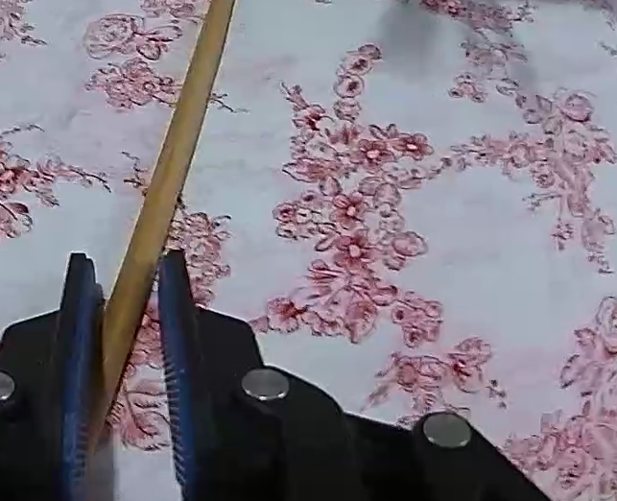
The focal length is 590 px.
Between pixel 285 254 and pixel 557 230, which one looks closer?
pixel 285 254

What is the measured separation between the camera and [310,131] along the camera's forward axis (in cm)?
16.4

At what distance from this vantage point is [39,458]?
6.7 cm

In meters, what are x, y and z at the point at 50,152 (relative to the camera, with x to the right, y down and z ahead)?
(-0.066, -0.025, 0.141)

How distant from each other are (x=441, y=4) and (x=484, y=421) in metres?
0.149

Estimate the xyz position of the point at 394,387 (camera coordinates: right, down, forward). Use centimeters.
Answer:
(2.1, 3.2, 13.5)

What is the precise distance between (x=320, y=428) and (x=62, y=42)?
141 mm

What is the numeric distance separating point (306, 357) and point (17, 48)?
0.122 metres

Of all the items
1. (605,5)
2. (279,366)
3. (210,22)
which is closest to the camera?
(279,366)

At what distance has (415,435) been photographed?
8.0 cm

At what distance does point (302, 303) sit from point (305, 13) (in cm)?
10.2

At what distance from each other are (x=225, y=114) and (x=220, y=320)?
0.078 m

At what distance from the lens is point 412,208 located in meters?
0.159

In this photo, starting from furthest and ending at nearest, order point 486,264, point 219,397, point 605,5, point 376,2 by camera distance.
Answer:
1. point 605,5
2. point 376,2
3. point 486,264
4. point 219,397

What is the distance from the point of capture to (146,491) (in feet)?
0.368

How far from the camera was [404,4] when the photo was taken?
202 mm

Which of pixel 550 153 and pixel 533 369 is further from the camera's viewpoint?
pixel 550 153

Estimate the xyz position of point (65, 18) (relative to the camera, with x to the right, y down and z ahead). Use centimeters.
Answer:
(-7.5, -7.2, 16.4)

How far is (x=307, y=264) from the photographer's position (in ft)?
0.474

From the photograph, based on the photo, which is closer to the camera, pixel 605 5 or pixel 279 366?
pixel 279 366

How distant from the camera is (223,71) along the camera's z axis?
0.168m

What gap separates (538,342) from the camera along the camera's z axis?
5.87 inches

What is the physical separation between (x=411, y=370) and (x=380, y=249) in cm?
3.2
